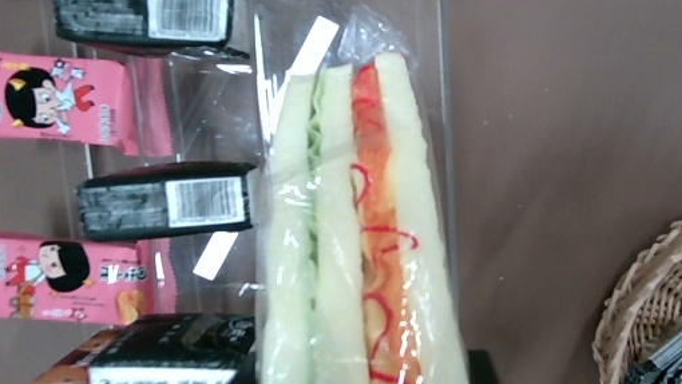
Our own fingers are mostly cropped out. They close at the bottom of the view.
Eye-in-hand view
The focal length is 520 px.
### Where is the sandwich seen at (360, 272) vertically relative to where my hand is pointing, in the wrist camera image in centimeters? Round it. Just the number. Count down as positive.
-3

